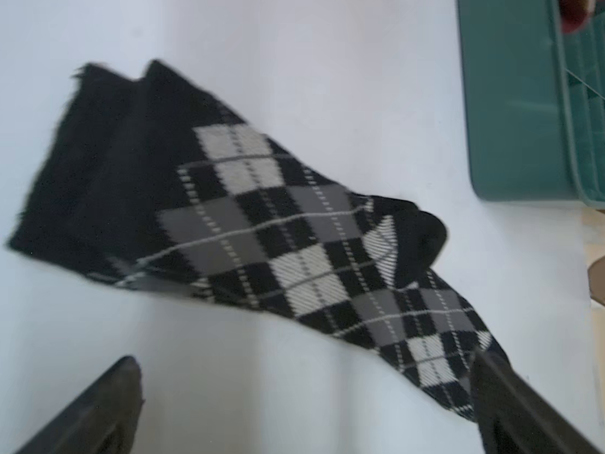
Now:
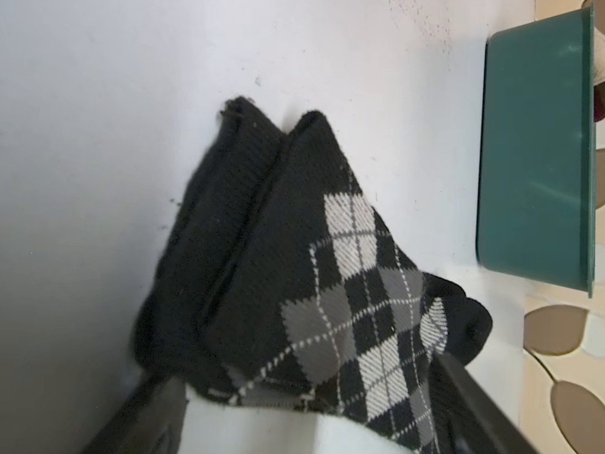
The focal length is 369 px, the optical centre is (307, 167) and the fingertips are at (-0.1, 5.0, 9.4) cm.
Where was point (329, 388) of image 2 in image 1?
[229, 281]
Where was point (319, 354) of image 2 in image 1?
[208, 252]
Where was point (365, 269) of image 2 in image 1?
[263, 187]
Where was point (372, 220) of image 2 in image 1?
[265, 146]
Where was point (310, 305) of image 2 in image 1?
[189, 213]
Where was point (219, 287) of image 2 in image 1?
[79, 196]
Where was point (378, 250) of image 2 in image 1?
[281, 171]
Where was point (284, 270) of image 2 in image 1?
[149, 185]
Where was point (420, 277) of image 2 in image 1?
[346, 194]
